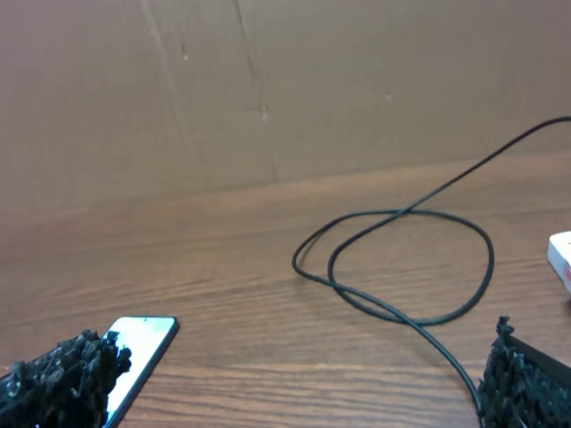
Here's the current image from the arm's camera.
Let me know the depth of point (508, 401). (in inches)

3.3 inches.

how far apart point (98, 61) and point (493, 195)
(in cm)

62.1 centimetres.

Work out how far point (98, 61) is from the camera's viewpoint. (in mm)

625 millimetres.

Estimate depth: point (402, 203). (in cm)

50.7 centimetres.

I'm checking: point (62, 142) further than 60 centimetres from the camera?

Yes.

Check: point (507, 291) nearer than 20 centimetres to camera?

No.

